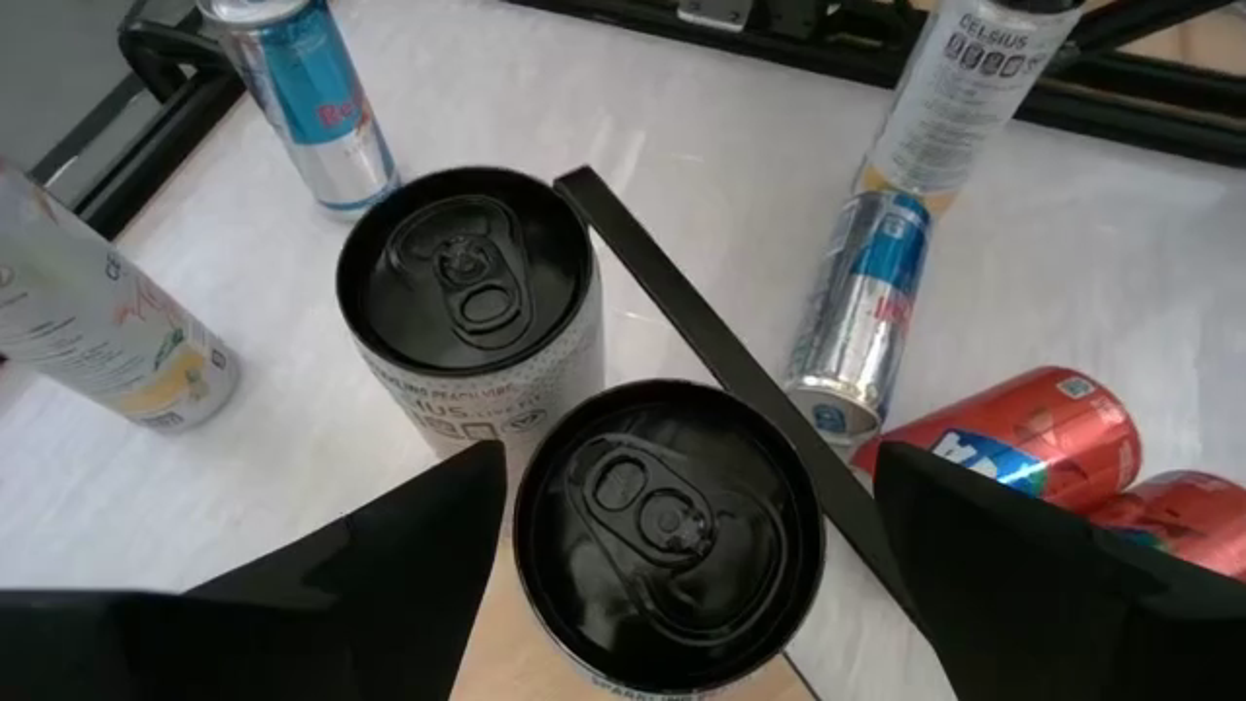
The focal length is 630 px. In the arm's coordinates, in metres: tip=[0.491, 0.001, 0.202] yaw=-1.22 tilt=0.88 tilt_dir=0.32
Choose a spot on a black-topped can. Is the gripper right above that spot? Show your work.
Black-topped can: pixel (668, 516)
Going straight down, the gripper lands at: (684, 476)
Error right in the image ≈ -0.003 m
Error up in the image ≈ -0.008 m
Image right, in the arm's axes = (cos(yaw), sin(yaw)) = (cos(-1.22), sin(-1.22)) = (0.344, -0.939)
Image up, in the arm's axes = (-sin(yaw), cos(yaw)) = (0.939, 0.344)
Move = error right · image right + error up · image up = -0.003 · (0.344, -0.939) + (-0.008) · (0.939, 0.344) = (-0.009, 0.000) m
Target = tip + move = (0.491, 0.001) + (-0.009, 0.000) = (0.482, 0.001) m
Length of the move = √((-0.009)² + 0.000²) = 0.009 m
Lined up (within 0.02 m)? 0.009 < 0.02, so yes
